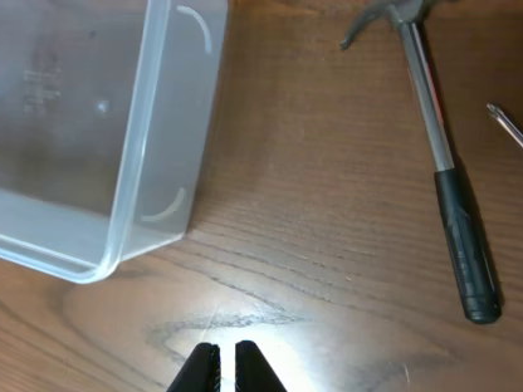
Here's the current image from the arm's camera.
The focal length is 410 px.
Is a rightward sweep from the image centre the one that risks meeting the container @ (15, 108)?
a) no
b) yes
a)
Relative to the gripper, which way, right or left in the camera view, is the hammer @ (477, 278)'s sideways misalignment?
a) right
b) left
a)
